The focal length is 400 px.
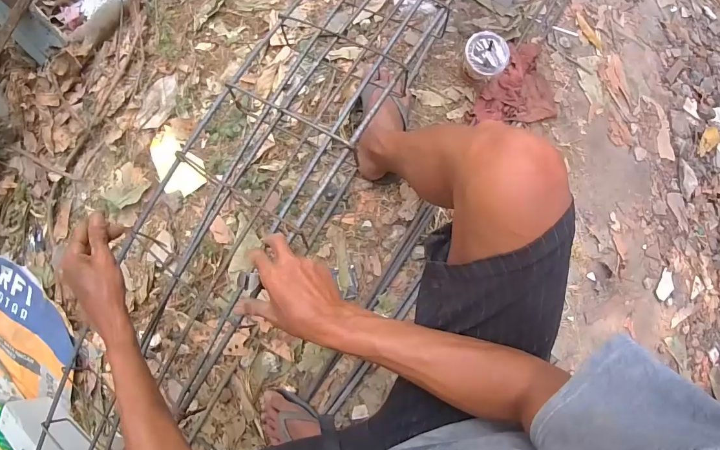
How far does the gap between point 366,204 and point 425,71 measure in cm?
32.3

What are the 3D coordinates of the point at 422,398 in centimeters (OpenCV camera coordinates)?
(7.8, 22.2, 46.9)

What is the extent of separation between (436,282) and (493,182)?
134mm

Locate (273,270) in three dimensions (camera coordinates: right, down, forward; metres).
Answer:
(-0.102, 0.055, 0.464)

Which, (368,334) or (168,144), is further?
(168,144)

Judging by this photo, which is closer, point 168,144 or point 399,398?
point 399,398

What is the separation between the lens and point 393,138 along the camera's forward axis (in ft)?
2.087

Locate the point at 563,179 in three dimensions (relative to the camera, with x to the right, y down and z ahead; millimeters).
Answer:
(189, -40, 333)

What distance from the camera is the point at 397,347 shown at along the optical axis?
16.14 inches

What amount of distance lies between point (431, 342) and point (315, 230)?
432 millimetres

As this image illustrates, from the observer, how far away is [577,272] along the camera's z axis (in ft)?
2.470

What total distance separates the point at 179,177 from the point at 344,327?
0.571 metres

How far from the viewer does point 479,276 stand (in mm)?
374

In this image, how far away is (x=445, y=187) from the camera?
0.450 m

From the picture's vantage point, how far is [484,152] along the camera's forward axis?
35.6cm

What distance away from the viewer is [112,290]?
0.362 meters

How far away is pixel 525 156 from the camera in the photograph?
13.14 inches

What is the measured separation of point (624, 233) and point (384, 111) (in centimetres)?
60.5

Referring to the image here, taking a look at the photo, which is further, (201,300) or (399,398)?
(201,300)

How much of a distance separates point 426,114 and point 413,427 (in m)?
0.620

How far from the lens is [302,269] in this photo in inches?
18.54

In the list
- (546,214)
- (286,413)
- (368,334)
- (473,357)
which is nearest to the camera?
(546,214)

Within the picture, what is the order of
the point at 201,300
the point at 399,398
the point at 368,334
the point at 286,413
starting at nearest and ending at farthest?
the point at 368,334
the point at 399,398
the point at 286,413
the point at 201,300
